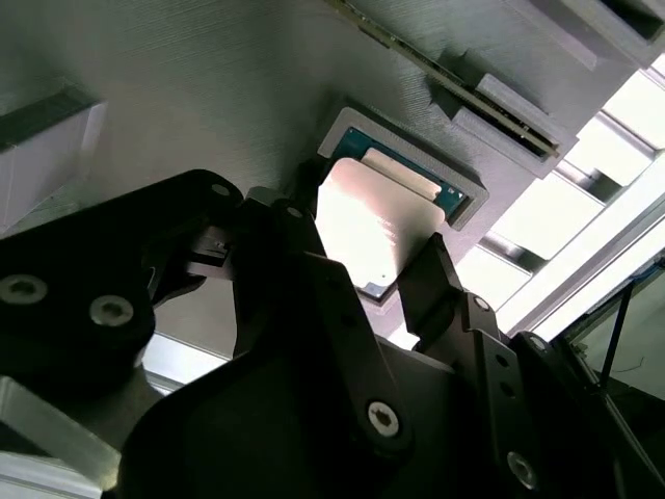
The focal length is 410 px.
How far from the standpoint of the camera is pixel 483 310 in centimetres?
12.1

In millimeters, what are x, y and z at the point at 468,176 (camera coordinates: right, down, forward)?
(47, -24, 141)

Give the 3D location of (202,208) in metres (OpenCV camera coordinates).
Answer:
(-0.032, -0.010, 0.104)

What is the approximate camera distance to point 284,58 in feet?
0.413

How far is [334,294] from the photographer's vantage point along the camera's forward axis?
0.088 m

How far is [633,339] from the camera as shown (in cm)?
119.6

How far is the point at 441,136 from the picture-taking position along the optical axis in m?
0.138

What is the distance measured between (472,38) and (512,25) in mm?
12

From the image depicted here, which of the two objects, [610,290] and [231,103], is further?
[610,290]

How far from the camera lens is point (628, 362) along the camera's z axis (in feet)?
4.114

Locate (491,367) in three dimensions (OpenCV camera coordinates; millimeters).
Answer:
(36, 27, 90)

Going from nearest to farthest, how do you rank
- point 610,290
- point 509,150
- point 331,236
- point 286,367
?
point 286,367, point 509,150, point 331,236, point 610,290

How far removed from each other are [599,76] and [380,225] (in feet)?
0.270

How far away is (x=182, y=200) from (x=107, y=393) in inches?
2.06

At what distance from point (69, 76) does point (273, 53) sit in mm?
66

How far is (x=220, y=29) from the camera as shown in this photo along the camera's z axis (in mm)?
121

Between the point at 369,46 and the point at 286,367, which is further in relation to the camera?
the point at 369,46

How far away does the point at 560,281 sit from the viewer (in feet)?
0.591

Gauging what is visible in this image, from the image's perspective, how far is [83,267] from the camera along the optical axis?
2.88 inches

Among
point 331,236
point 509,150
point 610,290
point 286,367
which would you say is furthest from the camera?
point 610,290

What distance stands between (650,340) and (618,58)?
1.426m

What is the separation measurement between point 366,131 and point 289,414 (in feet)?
0.289
